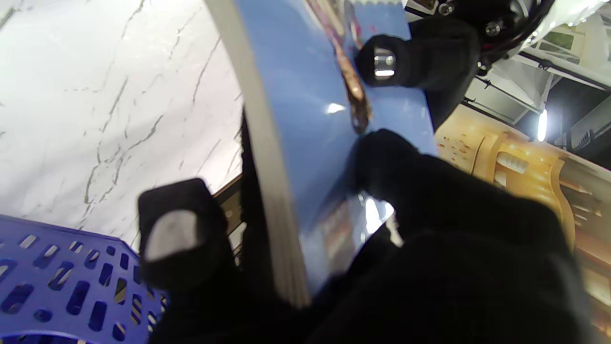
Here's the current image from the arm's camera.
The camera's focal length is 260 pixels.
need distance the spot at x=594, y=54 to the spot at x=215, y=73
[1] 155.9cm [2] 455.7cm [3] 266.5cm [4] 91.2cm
1

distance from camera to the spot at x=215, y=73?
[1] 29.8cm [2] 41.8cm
1

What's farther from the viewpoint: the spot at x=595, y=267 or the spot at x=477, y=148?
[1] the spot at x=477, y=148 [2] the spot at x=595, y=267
1

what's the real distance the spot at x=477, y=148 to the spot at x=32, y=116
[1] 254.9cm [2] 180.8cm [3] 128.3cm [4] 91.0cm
4

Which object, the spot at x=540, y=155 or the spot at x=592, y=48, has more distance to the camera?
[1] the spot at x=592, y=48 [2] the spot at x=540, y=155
1

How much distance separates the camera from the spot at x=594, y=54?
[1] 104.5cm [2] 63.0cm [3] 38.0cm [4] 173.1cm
1

